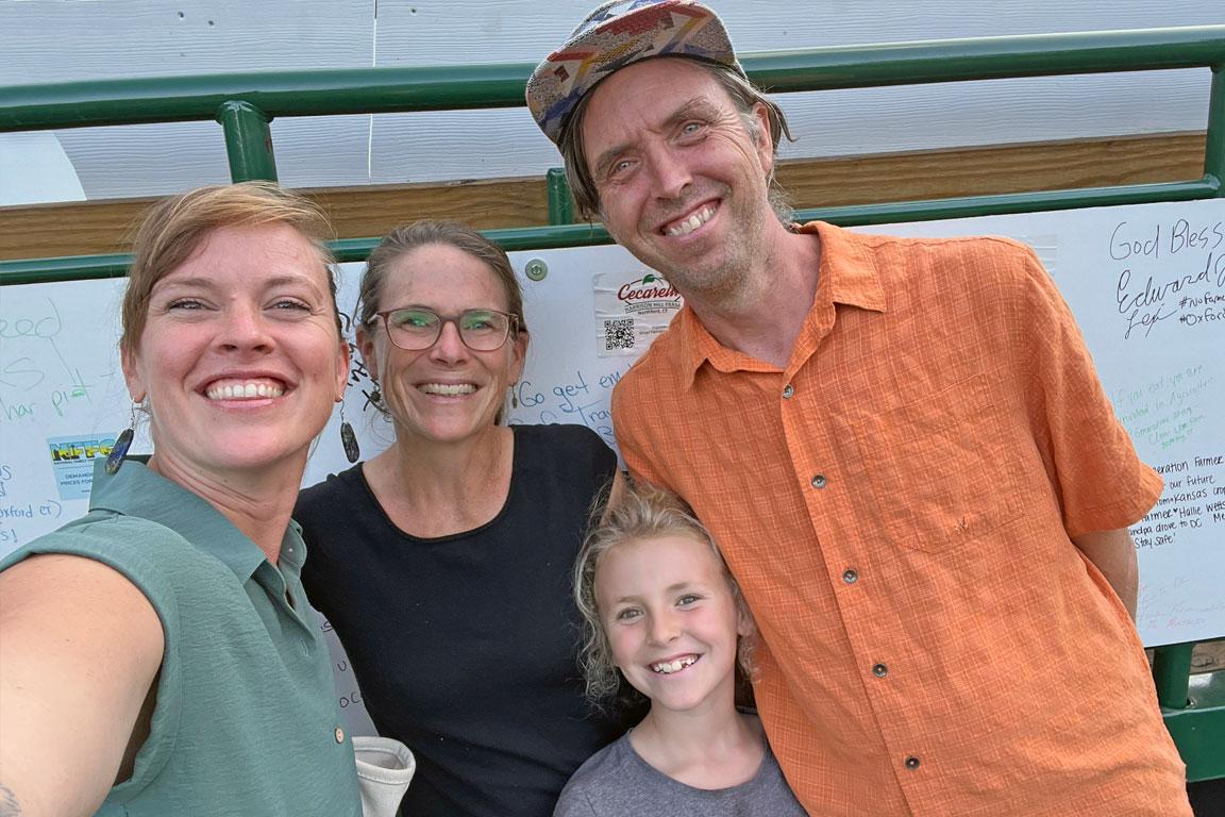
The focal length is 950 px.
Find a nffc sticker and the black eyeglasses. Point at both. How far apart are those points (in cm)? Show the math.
Nffc sticker: pixel (633, 312), depth ~ 107.6 cm
Black eyeglasses: pixel (432, 324), depth ~ 91.5 cm
Gap across the image ~ 19.9 cm
Depth gap = 107.6 - 91.5 = 16.1 cm
Straight-line distance = sqrt(gap across the image**2 + depth gap**2) = sqrt(19.9**2 + 16.1**2) = 25.6 cm
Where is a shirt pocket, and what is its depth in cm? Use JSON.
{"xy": [942, 467], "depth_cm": 82.3}
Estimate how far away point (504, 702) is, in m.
0.90
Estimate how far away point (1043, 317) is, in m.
0.80
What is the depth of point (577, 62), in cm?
87.4
